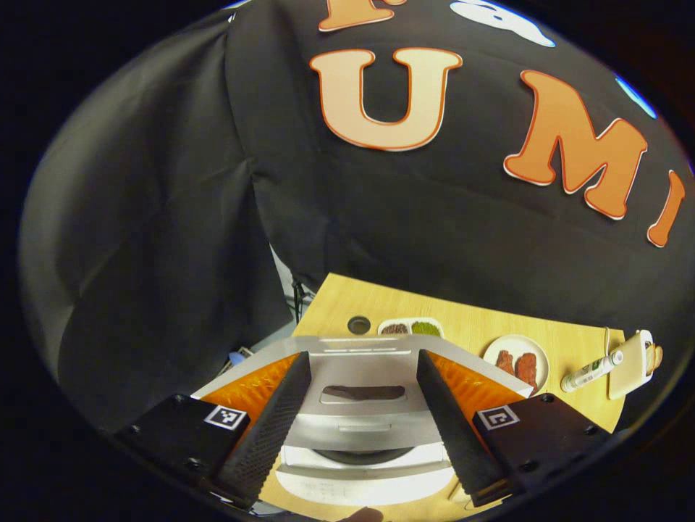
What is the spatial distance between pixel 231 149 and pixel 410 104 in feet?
1.752

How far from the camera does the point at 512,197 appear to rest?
0.379 metres

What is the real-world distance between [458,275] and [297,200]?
55.8 cm

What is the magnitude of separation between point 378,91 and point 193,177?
0.523 metres

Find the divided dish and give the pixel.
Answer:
(410, 328)

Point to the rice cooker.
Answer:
(363, 479)

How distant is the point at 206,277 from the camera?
652mm

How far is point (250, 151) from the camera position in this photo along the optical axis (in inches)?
24.39

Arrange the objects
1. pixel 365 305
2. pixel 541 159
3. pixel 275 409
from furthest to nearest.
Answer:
pixel 365 305, pixel 541 159, pixel 275 409

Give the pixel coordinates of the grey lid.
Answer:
(363, 391)

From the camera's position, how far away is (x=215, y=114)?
17.98 inches

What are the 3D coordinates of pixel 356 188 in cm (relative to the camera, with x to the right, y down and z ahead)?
(2.1, -21.2, 56.7)

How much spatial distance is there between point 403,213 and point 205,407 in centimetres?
56.4

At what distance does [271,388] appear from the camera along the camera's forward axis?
0.099 meters

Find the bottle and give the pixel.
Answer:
(591, 371)

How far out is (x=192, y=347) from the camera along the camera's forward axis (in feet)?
2.021

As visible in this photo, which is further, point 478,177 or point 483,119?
point 478,177

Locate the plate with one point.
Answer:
(516, 349)

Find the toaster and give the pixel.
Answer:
[632, 354]

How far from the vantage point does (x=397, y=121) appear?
39.5 cm

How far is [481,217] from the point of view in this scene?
450 mm

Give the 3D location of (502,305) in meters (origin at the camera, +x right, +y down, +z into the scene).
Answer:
(0.486, 0.157, 0.597)

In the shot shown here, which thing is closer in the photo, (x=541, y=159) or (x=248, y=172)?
(x=541, y=159)
